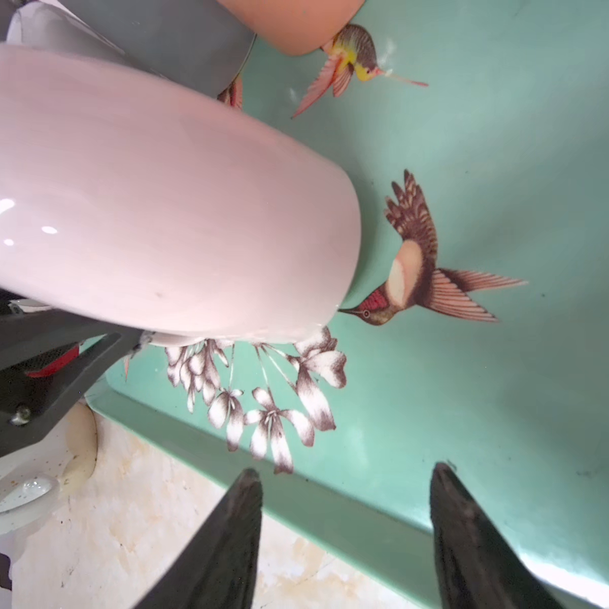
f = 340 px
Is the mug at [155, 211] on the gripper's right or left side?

left

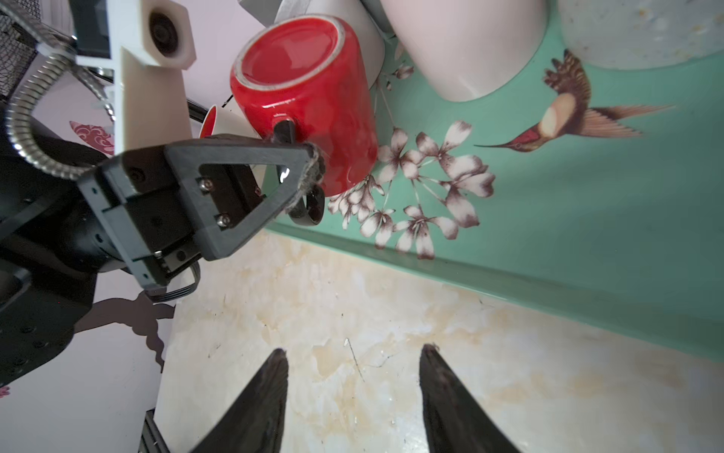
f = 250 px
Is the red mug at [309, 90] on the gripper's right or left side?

left

